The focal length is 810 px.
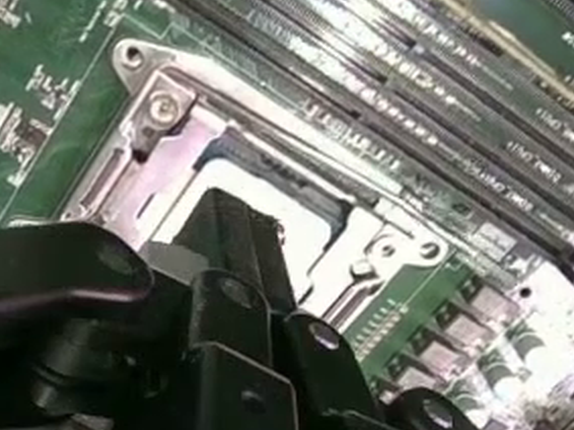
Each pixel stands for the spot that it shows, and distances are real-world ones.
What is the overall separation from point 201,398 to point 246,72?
124mm

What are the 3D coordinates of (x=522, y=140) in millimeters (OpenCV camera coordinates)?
(58, -18, 214)

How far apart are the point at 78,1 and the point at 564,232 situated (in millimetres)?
141

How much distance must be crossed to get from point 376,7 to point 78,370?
12.5cm

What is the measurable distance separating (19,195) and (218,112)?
2.25 inches

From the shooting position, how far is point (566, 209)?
22.3 cm

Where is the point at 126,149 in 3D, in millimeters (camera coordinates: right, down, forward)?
(-40, -16, 199)

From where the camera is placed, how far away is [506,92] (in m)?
0.209

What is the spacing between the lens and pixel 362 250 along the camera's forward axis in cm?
21.9

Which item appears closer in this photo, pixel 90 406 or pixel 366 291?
pixel 90 406

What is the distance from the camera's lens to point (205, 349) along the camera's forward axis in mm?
97

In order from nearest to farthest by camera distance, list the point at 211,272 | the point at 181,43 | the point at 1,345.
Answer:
the point at 1,345 → the point at 211,272 → the point at 181,43

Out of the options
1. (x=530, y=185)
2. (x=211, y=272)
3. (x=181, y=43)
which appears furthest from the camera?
(x=530, y=185)

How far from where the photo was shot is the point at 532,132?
0.213 metres

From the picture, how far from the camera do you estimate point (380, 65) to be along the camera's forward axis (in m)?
0.202

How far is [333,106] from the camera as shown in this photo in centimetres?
20.4

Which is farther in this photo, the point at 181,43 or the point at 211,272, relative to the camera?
the point at 181,43

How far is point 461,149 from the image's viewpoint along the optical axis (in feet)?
0.701

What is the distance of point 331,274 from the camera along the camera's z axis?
220 millimetres

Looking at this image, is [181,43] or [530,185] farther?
[530,185]

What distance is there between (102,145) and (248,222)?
2.49 inches

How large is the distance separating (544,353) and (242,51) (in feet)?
0.408

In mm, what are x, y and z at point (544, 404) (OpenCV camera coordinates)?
(79, 59, 256)
